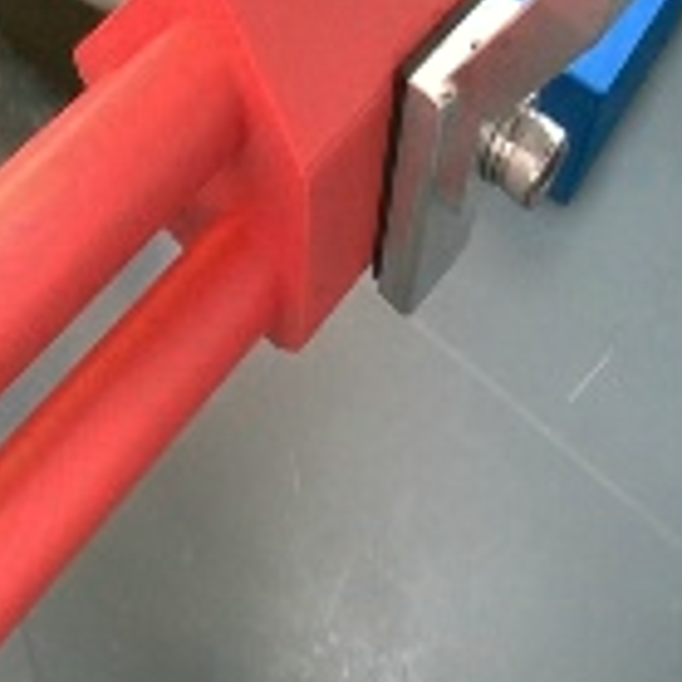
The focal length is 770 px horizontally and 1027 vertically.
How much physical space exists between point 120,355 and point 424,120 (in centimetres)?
5.4

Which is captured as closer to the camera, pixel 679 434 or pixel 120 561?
pixel 120 561

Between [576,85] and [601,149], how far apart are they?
0.193ft

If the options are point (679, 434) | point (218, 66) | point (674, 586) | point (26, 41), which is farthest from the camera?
point (26, 41)

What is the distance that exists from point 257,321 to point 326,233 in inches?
0.70

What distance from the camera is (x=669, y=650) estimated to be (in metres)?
0.267

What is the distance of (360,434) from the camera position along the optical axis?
292 millimetres

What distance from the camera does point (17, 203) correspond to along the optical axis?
0.096m

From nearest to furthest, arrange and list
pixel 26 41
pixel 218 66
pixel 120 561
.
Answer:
pixel 218 66 < pixel 120 561 < pixel 26 41

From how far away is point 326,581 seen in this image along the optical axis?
26.4cm

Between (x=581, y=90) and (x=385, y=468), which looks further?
(x=581, y=90)

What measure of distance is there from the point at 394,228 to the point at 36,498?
0.216 feet

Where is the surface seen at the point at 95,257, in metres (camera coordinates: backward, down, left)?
(-0.101, -0.009, 0.033)

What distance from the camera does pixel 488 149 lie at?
12.2cm

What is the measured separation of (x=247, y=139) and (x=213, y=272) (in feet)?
0.062

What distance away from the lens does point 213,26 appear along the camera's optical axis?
0.109m

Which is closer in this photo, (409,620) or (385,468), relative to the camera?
(409,620)

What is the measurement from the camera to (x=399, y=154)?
122 mm

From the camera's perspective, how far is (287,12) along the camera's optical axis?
11.0 centimetres

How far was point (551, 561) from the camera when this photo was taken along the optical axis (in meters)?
0.277

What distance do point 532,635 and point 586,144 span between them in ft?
0.539

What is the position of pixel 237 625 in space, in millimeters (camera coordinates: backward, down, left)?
(-252, 70, 34)

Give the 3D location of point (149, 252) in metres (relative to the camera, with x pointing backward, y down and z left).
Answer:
(-0.322, -0.028, 0.082)
